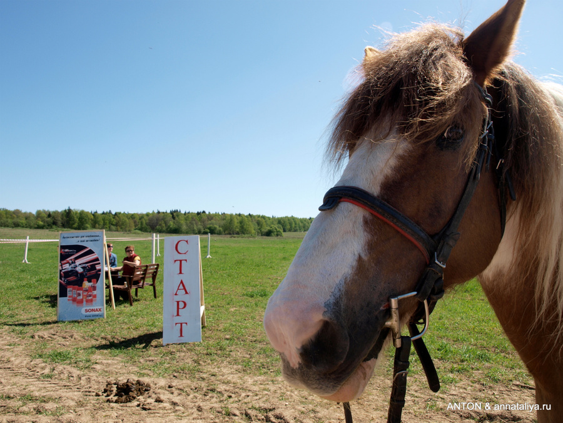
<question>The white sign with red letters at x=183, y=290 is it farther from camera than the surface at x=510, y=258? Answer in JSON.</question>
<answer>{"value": true}</answer>
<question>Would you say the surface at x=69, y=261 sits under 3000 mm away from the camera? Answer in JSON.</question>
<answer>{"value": false}</answer>
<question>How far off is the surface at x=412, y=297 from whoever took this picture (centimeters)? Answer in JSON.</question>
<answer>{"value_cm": 90.4}</answer>
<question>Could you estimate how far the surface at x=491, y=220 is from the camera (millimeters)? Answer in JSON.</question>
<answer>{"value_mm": 1008}</answer>
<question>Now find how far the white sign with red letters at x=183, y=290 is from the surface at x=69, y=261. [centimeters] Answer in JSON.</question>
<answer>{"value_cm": 205.1}</answer>
